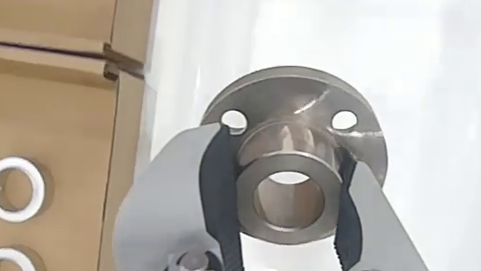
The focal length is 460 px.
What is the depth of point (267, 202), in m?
0.136
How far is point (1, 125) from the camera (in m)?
0.355
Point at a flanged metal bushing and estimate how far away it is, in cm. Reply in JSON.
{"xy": [298, 122], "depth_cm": 12.8}
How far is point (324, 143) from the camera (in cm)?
12.5
